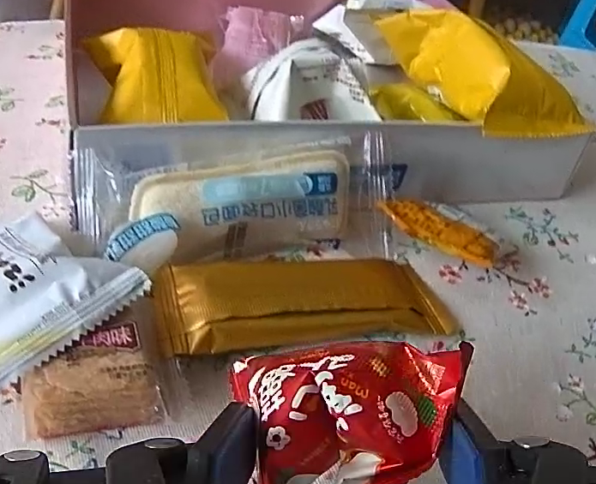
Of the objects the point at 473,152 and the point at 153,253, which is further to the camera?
the point at 473,152

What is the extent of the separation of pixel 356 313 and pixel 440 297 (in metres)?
0.044

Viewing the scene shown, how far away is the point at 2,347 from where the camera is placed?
0.174 m

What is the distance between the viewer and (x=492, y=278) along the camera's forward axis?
0.267 m

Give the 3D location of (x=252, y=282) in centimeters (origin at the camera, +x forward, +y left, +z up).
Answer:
(22.3, 1.6, -1.4)

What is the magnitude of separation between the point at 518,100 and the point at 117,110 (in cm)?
17.8

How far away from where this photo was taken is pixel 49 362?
0.177 m

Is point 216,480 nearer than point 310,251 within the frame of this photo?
Yes

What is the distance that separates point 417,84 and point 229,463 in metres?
0.276

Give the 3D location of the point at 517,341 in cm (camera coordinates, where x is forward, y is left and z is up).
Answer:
(24.0, -8.6, -3.9)

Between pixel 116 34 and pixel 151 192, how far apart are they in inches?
4.56

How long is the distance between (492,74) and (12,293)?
0.726ft

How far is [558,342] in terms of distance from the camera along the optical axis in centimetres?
24.4

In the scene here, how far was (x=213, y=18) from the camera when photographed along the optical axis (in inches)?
15.74

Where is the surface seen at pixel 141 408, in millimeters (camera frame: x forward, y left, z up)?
(182, 47, -49)

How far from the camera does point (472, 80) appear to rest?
290 mm

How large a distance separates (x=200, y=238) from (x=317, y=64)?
9.8 centimetres

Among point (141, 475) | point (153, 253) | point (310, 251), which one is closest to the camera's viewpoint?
point (141, 475)

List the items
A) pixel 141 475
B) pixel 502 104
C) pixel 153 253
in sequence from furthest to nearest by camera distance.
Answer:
1. pixel 502 104
2. pixel 153 253
3. pixel 141 475

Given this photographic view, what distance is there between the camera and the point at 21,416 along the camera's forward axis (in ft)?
0.599

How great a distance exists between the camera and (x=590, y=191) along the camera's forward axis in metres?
0.350

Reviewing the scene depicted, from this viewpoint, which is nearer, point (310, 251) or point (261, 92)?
point (310, 251)

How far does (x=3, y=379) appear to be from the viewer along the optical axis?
0.547ft
